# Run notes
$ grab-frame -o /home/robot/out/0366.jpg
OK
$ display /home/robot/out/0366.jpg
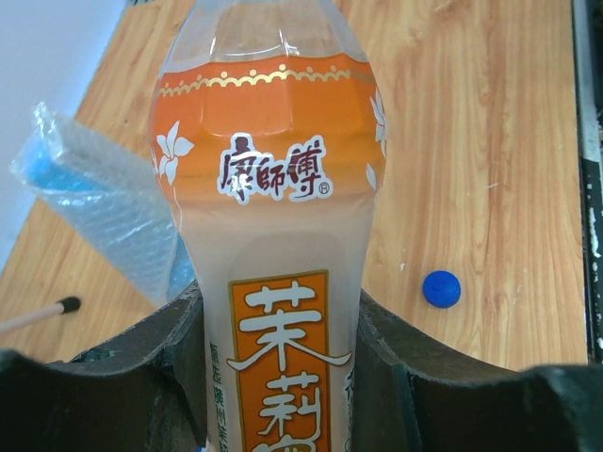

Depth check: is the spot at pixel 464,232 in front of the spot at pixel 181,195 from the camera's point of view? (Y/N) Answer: N
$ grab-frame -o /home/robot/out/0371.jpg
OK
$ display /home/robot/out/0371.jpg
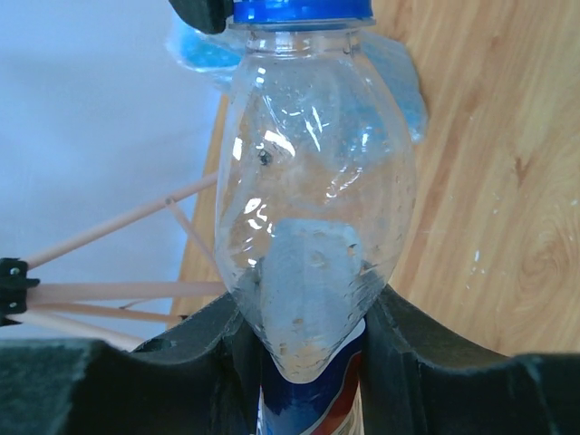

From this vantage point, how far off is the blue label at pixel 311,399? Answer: Roughly 3.9 inches from the viewpoint.
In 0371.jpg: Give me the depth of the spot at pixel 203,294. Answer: I'd estimate 19.5 inches.
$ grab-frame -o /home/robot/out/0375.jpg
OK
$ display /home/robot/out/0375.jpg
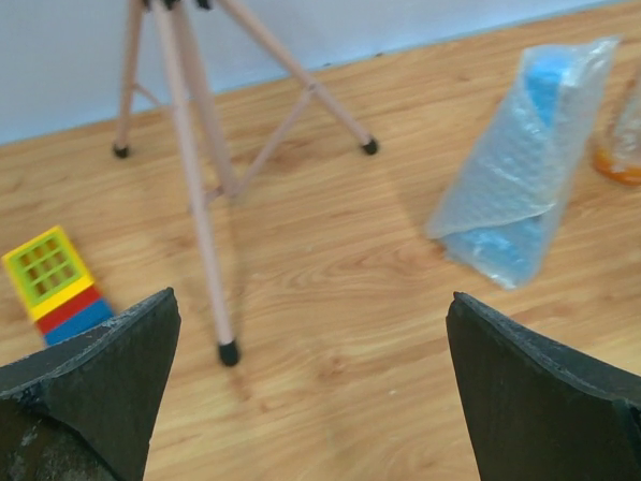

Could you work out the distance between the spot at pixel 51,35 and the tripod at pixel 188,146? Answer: It's about 14.0 inches.
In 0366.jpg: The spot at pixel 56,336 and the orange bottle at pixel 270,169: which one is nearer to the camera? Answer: The orange bottle at pixel 270,169 is closer to the camera.
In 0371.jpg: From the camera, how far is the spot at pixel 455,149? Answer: Estimated at 12.9 inches.
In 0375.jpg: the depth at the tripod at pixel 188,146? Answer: About 13.7 inches.
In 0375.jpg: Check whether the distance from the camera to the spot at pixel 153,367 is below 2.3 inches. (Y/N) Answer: N
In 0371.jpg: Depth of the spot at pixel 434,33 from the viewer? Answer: That's 14.0 inches.
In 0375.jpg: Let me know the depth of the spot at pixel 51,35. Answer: 21.9 inches.
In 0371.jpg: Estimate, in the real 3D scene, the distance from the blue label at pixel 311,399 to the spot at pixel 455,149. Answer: They're about 11.3 inches apart.
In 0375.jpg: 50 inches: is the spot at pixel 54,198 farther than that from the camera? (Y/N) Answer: N
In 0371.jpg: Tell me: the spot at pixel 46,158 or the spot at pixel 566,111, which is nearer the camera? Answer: the spot at pixel 566,111
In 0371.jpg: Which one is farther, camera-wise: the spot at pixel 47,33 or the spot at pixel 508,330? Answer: The spot at pixel 47,33 is the more distant one.
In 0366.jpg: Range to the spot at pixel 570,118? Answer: Approximately 14.9 inches.
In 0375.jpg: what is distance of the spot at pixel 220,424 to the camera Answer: Its depth is about 16.0 inches.
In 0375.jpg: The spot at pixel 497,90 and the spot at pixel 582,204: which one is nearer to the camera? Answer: Going with the spot at pixel 582,204.
